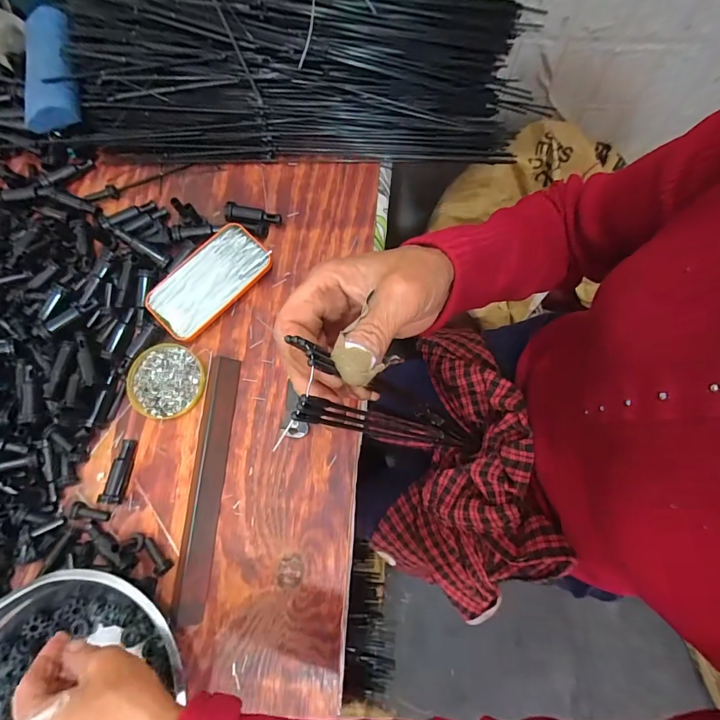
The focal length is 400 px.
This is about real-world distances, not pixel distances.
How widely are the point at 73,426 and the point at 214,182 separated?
338 millimetres

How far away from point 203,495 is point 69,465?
151 mm

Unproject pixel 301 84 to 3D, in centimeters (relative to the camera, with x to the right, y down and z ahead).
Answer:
(-7.6, -35.5, 51.6)

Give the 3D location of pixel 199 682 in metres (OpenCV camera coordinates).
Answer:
(-0.156, 0.313, 0.389)

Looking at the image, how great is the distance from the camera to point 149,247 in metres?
0.47

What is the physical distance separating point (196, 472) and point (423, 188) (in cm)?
90.5

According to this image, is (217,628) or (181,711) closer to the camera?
(181,711)

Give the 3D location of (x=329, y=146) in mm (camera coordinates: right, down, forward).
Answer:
(-40, -277, 520)

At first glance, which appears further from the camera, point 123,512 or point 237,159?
point 237,159

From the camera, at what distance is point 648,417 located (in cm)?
24.1

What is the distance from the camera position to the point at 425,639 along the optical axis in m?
1.06

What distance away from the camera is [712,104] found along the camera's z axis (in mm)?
675

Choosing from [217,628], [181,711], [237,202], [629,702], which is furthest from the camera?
[629,702]

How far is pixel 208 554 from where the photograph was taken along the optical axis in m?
0.41

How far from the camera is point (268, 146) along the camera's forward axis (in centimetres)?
51.6

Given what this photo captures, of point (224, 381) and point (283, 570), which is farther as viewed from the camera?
point (224, 381)

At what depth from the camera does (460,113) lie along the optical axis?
52.8cm

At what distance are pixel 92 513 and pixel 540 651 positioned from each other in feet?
3.74

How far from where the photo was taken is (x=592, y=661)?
1008 millimetres

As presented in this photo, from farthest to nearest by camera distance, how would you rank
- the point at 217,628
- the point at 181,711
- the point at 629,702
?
the point at 629,702 → the point at 217,628 → the point at 181,711

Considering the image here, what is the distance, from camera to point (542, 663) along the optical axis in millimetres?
1034

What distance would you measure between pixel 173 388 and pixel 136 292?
0.412 ft

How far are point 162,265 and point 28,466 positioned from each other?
0.26m
